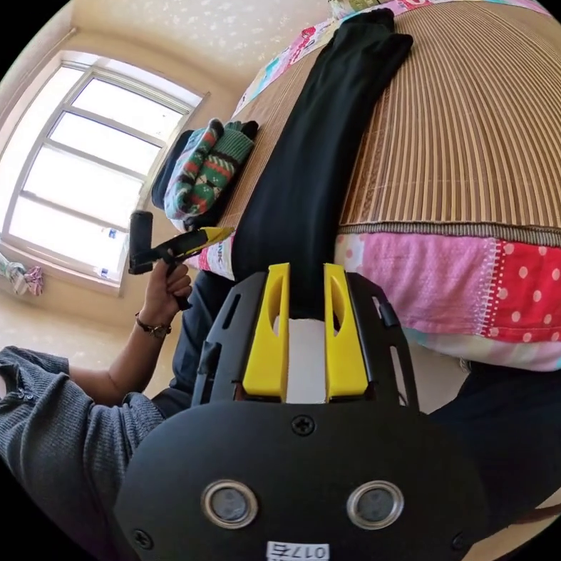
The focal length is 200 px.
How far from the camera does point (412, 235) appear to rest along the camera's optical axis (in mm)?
138

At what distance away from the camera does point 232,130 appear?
0.476 meters

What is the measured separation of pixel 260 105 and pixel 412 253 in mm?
900

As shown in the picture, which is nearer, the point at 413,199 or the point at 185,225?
the point at 413,199

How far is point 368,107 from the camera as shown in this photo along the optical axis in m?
0.206

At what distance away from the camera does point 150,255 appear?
0.292 m

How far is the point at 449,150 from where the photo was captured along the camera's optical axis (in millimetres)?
117

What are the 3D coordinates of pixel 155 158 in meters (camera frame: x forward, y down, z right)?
(1.445, -1.095, -1.193)

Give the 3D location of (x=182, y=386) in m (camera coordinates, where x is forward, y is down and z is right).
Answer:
(0.380, 0.232, -0.219)

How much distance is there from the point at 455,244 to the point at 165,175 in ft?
3.046

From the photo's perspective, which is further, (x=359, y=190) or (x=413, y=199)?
(x=359, y=190)

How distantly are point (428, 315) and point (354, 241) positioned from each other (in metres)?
0.098

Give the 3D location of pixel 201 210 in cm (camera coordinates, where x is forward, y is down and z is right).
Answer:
(44.4, -16.4, -19.3)

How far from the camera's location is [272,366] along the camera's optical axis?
0.067 m

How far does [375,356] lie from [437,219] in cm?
12.9

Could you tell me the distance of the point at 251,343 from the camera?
76 millimetres

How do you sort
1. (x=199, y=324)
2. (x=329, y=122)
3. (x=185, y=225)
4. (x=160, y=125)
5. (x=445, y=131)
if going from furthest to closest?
1. (x=160, y=125)
2. (x=185, y=225)
3. (x=199, y=324)
4. (x=329, y=122)
5. (x=445, y=131)

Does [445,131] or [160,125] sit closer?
[445,131]

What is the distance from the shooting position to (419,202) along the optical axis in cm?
13.5

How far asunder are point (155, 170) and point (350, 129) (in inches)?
73.33

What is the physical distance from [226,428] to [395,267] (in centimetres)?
16.3

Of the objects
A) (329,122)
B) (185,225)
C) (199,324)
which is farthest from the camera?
(185,225)

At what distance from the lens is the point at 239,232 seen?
37.6 centimetres
